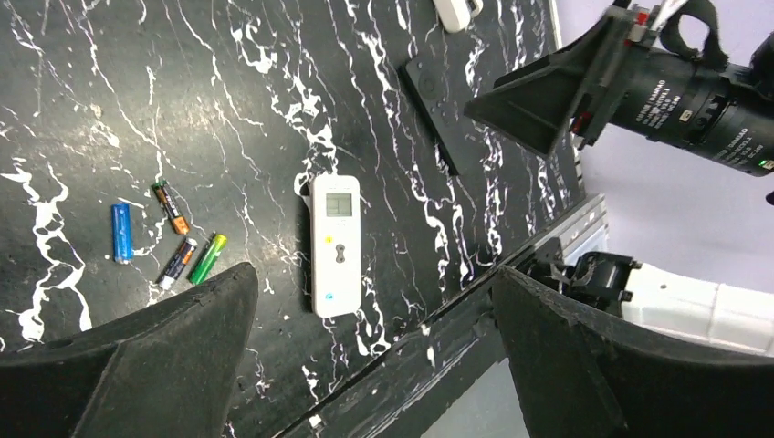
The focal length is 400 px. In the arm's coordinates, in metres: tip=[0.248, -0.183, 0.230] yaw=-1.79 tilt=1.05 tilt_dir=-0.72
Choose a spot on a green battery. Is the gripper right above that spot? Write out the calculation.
Green battery: pixel (218, 239)
Spot straight below the gripper: (202, 240)
Gap right in the picture ≈ 0.009 m
Gap up in the picture ≈ 0.001 m
Picture right, in the arm's axes = (cos(yaw), sin(yaw)) = (cos(-1.79), sin(-1.79)) = (-0.217, -0.976)
Picture up, in the arm's axes = (-sin(yaw), cos(yaw)) = (0.976, -0.217)
Move = gap right · picture right + gap up · picture up = 0.009 · (-0.217, -0.976) + 0.001 · (0.976, -0.217) = (-0.001, -0.009) m
New position = tip + move = (0.248, -0.183) + (-0.001, -0.009) = (0.247, -0.192) m
Length of the move = √((-0.001)² + (-0.009)²) = 0.009 m
Lined up (within 0.02 m)? 0.009 < 0.02, so yes
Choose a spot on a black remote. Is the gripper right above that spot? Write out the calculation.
Black remote: pixel (423, 70)
Spot straight below the gripper: (202, 240)
Gap right in the picture ≈ 0.231 m
Gap up in the picture ≈ 0.185 m
Picture right, in the arm's axes = (cos(yaw), sin(yaw)) = (cos(-1.79), sin(-1.79)) = (-0.217, -0.976)
Picture up, in the arm's axes = (-sin(yaw), cos(yaw)) = (0.976, -0.217)
Move = gap right · picture right + gap up · picture up = 0.231 · (-0.217, -0.976) + 0.185 · (0.976, -0.217) = (0.130, -0.266) m
New position = tip + move = (0.248, -0.183) + (0.130, -0.266) = (0.378, -0.449) m
Length of the move = √(0.130² + (-0.266)²) = 0.296 m
Lined up (within 0.02 m)? 0.296 ≥ 0.02, so no
